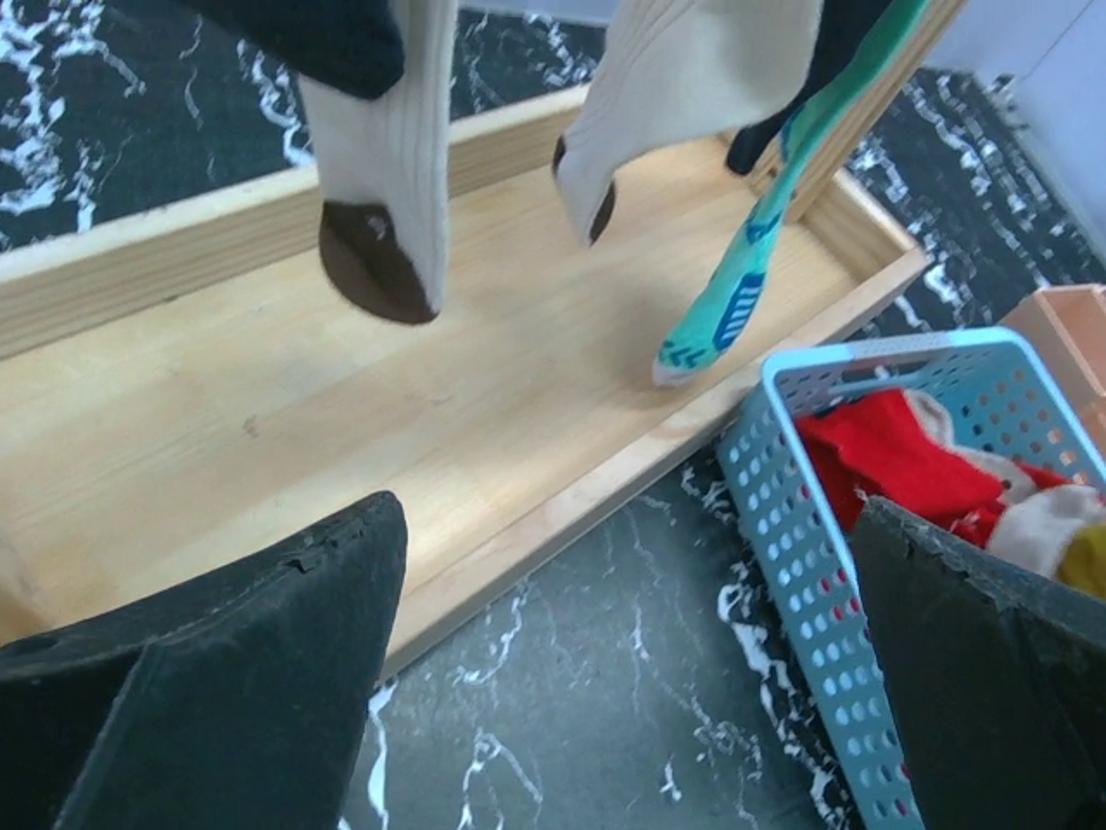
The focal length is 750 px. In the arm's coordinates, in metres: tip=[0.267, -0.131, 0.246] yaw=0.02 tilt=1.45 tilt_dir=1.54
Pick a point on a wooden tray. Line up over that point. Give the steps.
Wooden tray: pixel (171, 402)
Where the gripper would land: (456, 722)
Offset right in the picture ≈ -0.153 m
Offset up in the picture ≈ 0.133 m
Picture right, in the arm's axes = (cos(yaw), sin(yaw)) = (cos(0.02), sin(0.02)) = (1.000, 0.020)
Picture up, in the arm's axes = (-sin(yaw), cos(yaw)) = (-0.020, 1.000)
Move = offset right × picture right + offset up × picture up = -0.153 × (1.000, 0.020) + 0.133 × (-0.020, 1.000) = (-0.156, 0.130) m
Goal = tip + move = (0.267, -0.131) + (-0.156, 0.130) = (0.111, -0.001) m
Distance to move = √((-0.156)² + 0.130²) = 0.203 m
Lined up before moving (within 0.02 m)? 0.203 ≥ 0.02, so no
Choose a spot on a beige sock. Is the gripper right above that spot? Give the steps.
Beige sock: pixel (381, 139)
Where the gripper would land: (456, 722)
Offset right in the picture ≈ -0.067 m
Offset up in the picture ≈ 0.114 m
Picture right, in the arm's axes = (cos(yaw), sin(yaw)) = (cos(0.02), sin(0.02)) = (1.000, 0.020)
Picture up, in the arm's axes = (-sin(yaw), cos(yaw)) = (-0.020, 1.000)
Move = offset right × picture right + offset up × picture up = -0.067 × (1.000, 0.020) + 0.114 × (-0.020, 1.000) = (-0.069, 0.113) m
Goal = tip + move = (0.267, -0.131) + (-0.069, 0.113) = (0.198, -0.018) m
Distance to move = √((-0.069)² + 0.113²) = 0.132 m
Lined up (within 0.02 m)? 0.132 ≥ 0.02, so no
